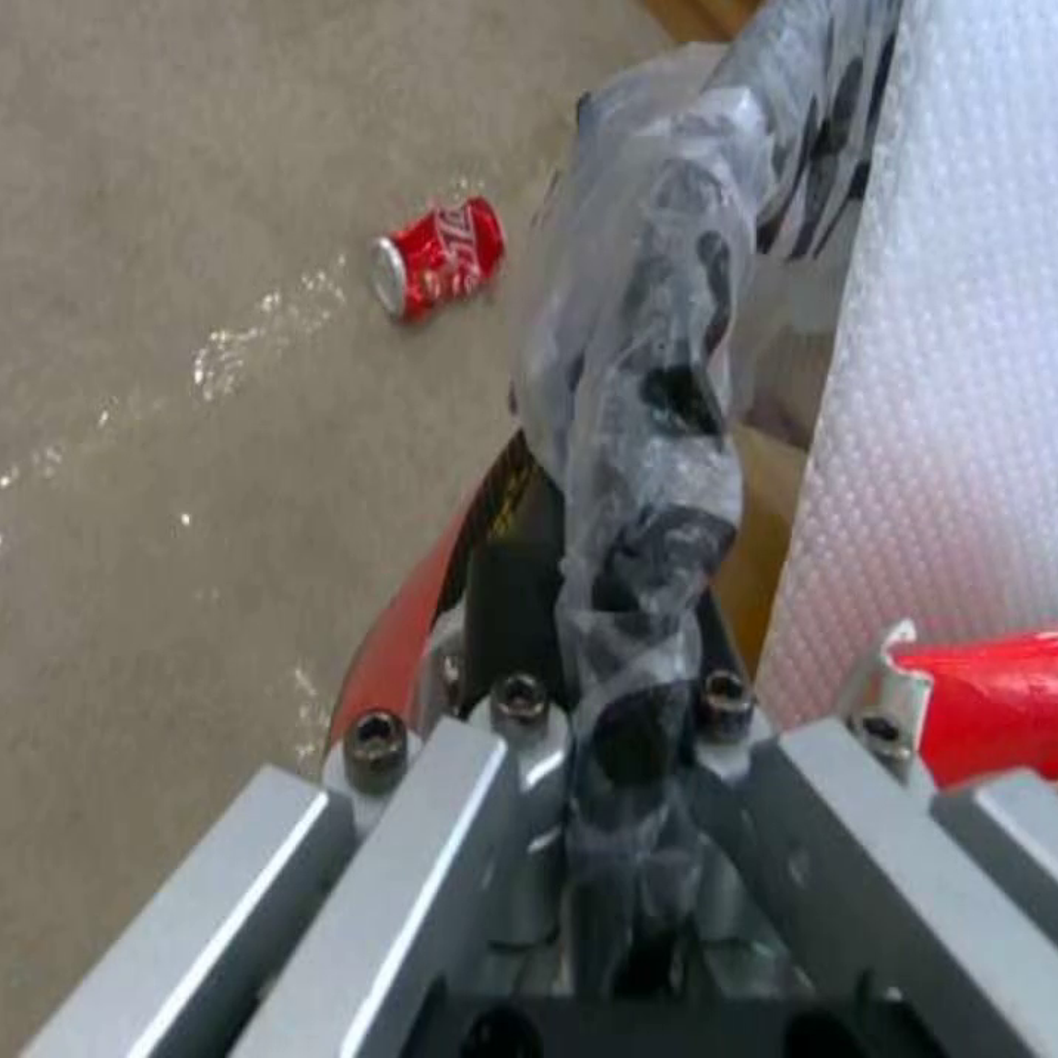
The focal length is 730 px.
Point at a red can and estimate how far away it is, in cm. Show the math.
Pixel: (438, 256)
Edges: (376, 291), (501, 225)
Size in the image = sqrt((501 - 376)^2 + (291 - 225)^2) = 141 px
Real size: about 12.6 cm
Depth = focal length * real size / size in the image = 730 * 12.6 / 141 = 65.2 cm
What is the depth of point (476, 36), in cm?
84.6
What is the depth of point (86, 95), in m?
0.609
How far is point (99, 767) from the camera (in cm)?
42.7
